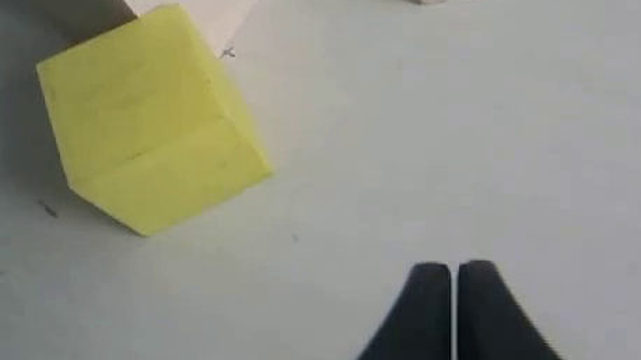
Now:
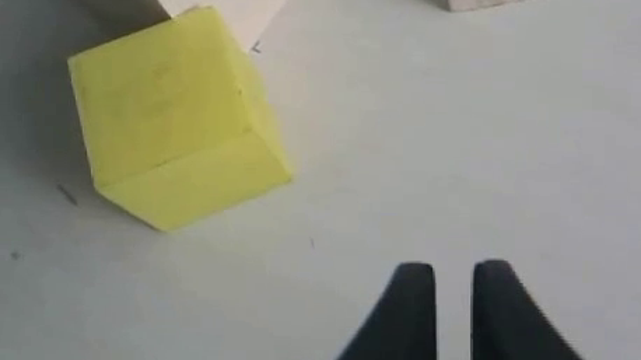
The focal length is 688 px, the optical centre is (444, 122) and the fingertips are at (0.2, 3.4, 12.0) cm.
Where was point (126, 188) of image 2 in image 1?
[102, 185]
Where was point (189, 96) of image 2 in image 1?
[158, 89]
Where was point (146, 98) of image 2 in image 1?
[115, 94]
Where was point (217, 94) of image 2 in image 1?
[186, 85]
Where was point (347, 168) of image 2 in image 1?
[326, 163]
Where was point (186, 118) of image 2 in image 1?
[156, 110]
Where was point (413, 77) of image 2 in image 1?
[387, 70]
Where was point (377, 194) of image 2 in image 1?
[358, 188]
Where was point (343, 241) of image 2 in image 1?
[327, 237]
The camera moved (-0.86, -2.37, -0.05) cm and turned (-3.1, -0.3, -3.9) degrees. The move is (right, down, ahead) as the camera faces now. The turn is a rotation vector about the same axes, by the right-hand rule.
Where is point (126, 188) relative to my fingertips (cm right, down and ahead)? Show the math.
Match in image 1: (102, 185)
Lens distortion: small
Without the rotation = (102, 185) rotated by (3.1, 0.3, 3.9) degrees = (105, 124)
Disparity in y = 124 − 188 = -64 px
Pixels from centre = 124 − 122 = 2 px
Depth = (focal length × move down − pixels from centre × move ahead) / disparity = (688 × (-2.37) − 2 × (-0.05)) / (-64) = (-1630.56 − (-0.1)) / (-64) = -1630.46 / (-64) = 25.5 cm
Right of the camera = (x − centre x) × depth / focal length = (126 − 444) × 25.5 / 688 = -11.8 cm
Down from the camera = (y − centre y) × depth / focal length = (188 − 122) × 25.5 / 688 = 2.4 cm
From the fingertips = (right, down, depth) − fingertips = (-11.8, 2.4, 25.5) − (0.2, 3.4, 12.0) = (-12.0, -1.0, 13.5) cm
Would closing now pinch that exact spot? no
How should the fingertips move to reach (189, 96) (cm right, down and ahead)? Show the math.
Match in image 1: (158, 89)
Lens distortion: small
Without the rotation = (158, 89) rotated by (3.1, 0.3, 3.9) degrees = (165, 32)
Disparity in y = 32 − 96 = -64 px
Pixels from centre = 32 − 122 = -90 px
Depth = (focal length × move down − pixels from centre × move ahead) / disparity = (688 × (-2.37) − (-90) × (-0.05)) / (-64) = (-1630.56 − 4.5) / (-64) = -1635.06 / (-64) = 25.5 cm
Right of the camera = (x − centre x) × depth / focal length = (189 − 444) × 25.5 / 688 = -9.5 cm
Down from the camera = (y − centre y) × depth / focal length = (96 − 122) × 25.5 / 688 = -1.0 cm
From the fingertips = (right, down, depth) − fingertips = (-9.5, -1.0, 25.5) − (0.2, 3.4, 12.0) = (-9.7, -4.4, 13.5) cm
Would closing now pinch that exact spot? no
